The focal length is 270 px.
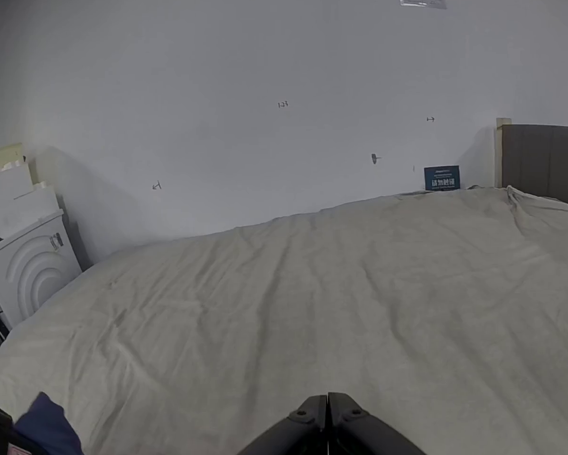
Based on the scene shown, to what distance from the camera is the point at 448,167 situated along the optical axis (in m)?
1.055

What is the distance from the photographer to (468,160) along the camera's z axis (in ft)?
3.380

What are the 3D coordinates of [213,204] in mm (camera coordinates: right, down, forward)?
(-319, -110, 1215)

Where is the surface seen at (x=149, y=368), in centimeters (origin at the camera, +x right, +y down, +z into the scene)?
(-23.2, 21.6, 37.3)

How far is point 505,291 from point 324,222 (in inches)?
24.68

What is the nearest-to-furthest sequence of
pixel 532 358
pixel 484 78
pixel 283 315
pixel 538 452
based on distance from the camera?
pixel 538 452
pixel 532 358
pixel 283 315
pixel 484 78

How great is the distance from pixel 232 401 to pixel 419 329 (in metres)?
0.268

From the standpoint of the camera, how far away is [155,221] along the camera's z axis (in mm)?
1268

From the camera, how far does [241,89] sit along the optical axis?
1.063 metres

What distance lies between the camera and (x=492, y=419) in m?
0.163

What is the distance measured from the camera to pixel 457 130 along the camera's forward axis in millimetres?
1003

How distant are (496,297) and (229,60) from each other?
4.029 feet

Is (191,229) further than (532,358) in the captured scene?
Yes

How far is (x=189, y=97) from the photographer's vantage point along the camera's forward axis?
1.089 meters

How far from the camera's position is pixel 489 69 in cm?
88.1

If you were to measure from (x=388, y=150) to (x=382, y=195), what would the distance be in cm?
20.3

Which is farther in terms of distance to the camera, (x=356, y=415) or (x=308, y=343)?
(x=308, y=343)

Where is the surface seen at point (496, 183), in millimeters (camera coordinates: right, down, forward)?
(989, -261, 1016)

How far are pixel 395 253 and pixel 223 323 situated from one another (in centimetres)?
38.2

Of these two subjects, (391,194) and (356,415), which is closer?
(356,415)

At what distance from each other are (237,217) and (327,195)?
1.337 feet

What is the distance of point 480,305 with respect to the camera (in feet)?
1.058

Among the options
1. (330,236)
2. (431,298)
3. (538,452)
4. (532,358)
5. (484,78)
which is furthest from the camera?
(484,78)
